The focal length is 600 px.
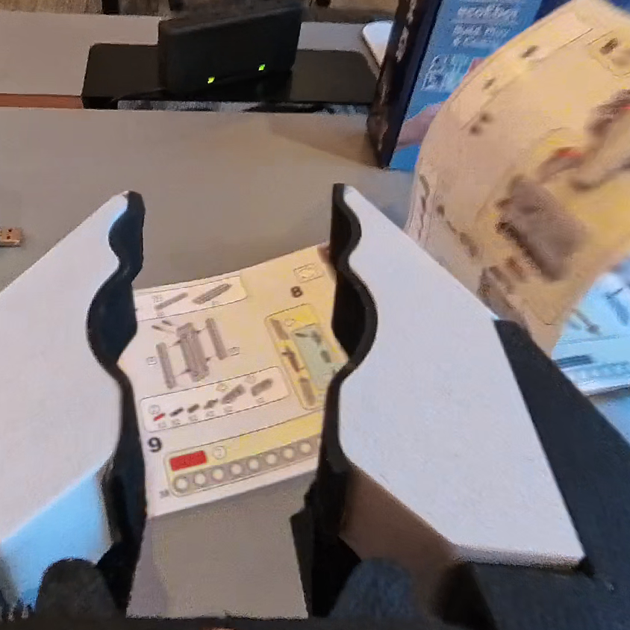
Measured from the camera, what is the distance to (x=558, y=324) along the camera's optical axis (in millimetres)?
249

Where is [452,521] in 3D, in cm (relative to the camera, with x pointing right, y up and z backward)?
(1.4, -2.2, -7.0)

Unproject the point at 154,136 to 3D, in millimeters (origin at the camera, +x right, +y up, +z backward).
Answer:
(-121, 133, -422)

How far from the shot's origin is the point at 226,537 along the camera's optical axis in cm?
25.0

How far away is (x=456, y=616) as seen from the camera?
0.070m

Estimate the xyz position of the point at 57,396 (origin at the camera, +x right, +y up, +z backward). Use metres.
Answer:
(-0.035, -0.011, -0.078)

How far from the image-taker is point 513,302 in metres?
0.271

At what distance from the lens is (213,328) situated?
0.313 meters

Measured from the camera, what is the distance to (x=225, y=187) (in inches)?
15.62

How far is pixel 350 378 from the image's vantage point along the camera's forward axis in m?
0.085

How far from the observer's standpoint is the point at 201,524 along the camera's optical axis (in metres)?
0.251

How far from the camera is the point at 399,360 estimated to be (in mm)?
89
